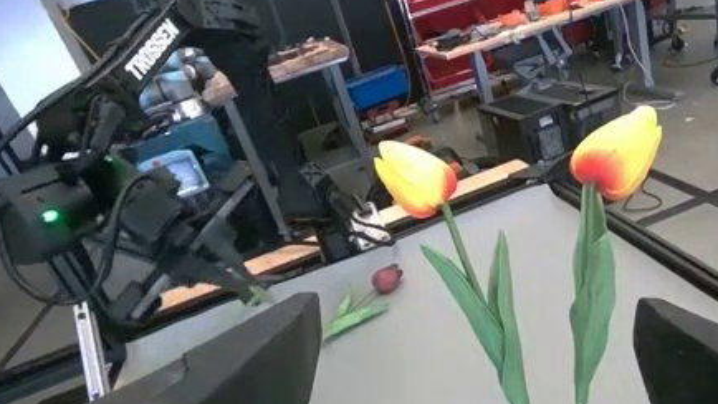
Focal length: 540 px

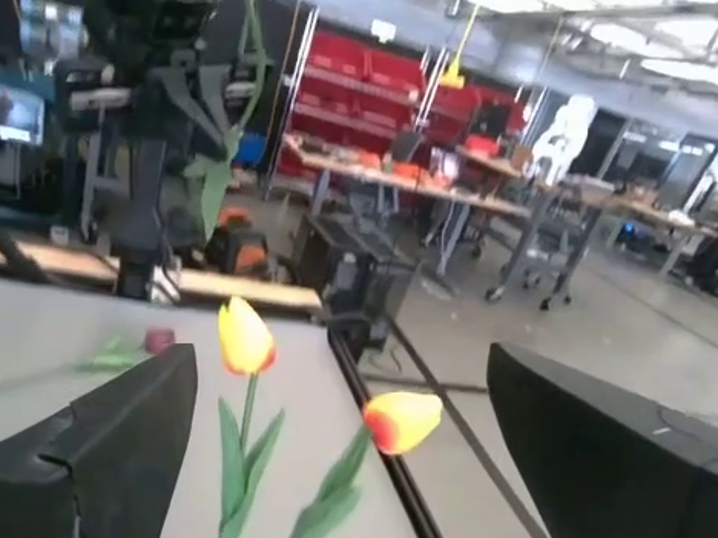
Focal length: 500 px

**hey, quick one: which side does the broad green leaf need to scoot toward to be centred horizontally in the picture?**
right

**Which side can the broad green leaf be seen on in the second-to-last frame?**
right

